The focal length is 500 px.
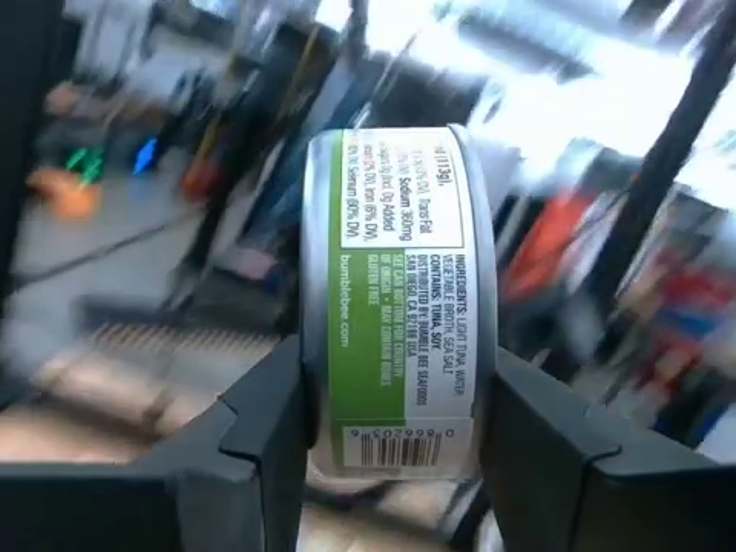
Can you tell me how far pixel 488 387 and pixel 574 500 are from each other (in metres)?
0.026

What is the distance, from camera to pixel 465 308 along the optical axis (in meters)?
0.084

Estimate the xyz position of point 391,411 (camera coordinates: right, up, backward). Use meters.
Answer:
(0.004, -0.024, -0.086)

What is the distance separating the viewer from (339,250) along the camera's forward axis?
0.086 metres

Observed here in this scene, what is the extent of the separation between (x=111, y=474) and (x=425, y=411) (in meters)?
0.060

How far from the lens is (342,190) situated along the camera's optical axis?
9.1cm

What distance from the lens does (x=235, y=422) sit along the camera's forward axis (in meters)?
0.068

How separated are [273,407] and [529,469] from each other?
39mm

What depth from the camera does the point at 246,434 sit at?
64 millimetres

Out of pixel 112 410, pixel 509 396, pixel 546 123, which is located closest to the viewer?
pixel 509 396

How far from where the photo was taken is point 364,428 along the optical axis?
87 millimetres

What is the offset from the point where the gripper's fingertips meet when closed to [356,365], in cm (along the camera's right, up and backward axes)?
(-0.6, 0.5, 2.6)

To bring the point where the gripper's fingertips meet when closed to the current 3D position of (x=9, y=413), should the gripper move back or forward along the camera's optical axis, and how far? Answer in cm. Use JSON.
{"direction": "forward", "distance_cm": 53.0}

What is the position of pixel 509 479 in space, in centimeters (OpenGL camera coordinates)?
(2.3, -3.3, -8.2)

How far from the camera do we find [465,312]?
8.4cm

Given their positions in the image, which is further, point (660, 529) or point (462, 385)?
point (462, 385)

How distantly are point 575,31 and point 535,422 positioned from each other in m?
3.942

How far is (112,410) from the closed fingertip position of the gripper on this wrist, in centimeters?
74.7

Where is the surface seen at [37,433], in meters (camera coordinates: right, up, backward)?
(-0.440, -0.209, -0.628)

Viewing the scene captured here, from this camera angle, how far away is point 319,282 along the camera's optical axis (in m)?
0.085

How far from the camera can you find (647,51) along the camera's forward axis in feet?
10.996

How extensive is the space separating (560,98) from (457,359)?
12.481ft

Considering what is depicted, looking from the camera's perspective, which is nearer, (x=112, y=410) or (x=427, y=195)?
(x=427, y=195)

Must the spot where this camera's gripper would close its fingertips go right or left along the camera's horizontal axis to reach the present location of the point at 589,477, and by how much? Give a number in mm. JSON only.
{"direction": "right", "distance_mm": 22}

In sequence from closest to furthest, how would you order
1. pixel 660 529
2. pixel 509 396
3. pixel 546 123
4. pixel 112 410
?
pixel 660 529 → pixel 509 396 → pixel 112 410 → pixel 546 123

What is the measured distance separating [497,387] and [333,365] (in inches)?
1.10

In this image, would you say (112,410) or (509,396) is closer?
(509,396)
